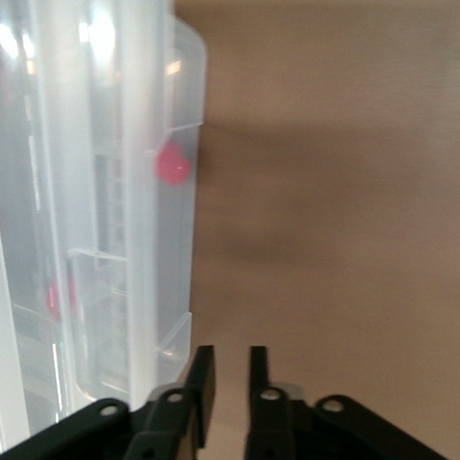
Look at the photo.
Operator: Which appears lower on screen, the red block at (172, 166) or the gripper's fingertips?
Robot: In the camera image, the gripper's fingertips appear lower than the red block at (172, 166).
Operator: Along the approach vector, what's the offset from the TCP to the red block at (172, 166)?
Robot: I'd say 15.7 cm.
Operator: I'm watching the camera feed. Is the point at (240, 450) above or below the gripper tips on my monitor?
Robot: In the shot, the point at (240, 450) is below the gripper tips.
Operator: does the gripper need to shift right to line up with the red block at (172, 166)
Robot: No
